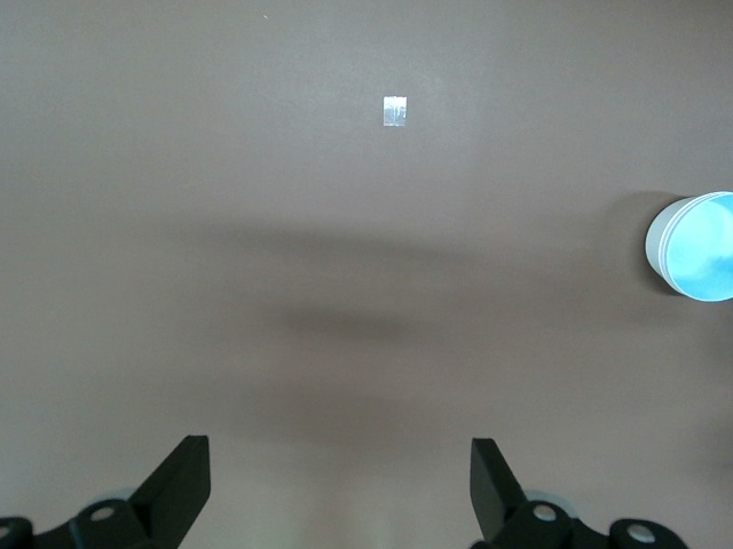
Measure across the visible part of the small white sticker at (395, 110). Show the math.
Physical span: about 3.1 cm
Opposite edges: (395, 96), (395, 126)
Span in the image = 126 - 96 = 30 px
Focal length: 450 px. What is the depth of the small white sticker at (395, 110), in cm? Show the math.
Distance from the camera = focal length * physical span / span in the image = 450 * 3.1 / 30 = 46.5 cm
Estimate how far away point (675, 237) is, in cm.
49.4
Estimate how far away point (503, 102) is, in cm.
47.6
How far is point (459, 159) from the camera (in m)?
0.493
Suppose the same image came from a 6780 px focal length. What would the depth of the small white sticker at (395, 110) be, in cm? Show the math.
Distance from the camera = focal length * physical span / span in the image = 6780 * 3.1 / 30 = 700.6 cm
